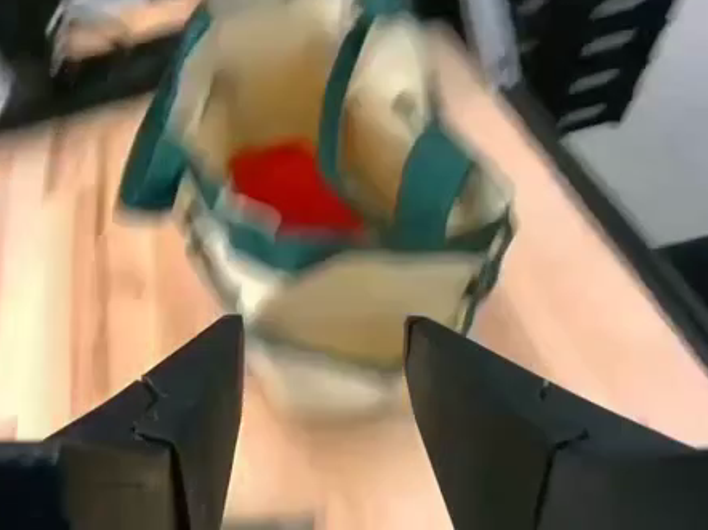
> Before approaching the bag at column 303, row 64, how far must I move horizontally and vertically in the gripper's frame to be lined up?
0.1 cm right, 5.2 cm up.
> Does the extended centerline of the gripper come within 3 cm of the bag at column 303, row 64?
No.
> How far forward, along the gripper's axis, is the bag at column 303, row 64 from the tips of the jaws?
17.4 cm forward.
